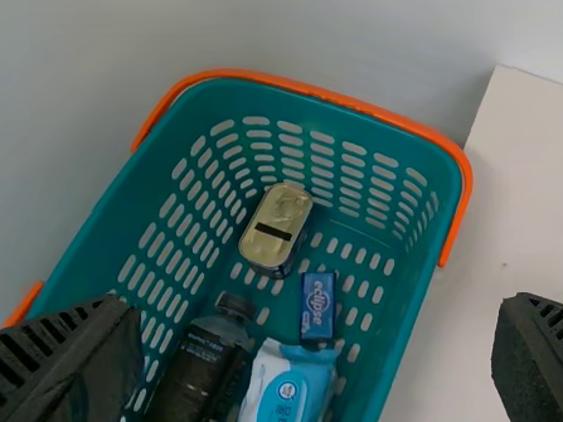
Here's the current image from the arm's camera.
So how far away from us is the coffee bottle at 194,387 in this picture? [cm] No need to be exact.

46 cm.

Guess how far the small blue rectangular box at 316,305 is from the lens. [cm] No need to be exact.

53 cm.

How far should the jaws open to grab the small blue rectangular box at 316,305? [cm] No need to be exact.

4 cm.

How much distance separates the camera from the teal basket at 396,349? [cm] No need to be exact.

34 cm.

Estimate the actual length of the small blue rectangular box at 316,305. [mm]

77 mm.

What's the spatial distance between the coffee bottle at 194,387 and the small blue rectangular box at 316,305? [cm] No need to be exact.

15 cm.

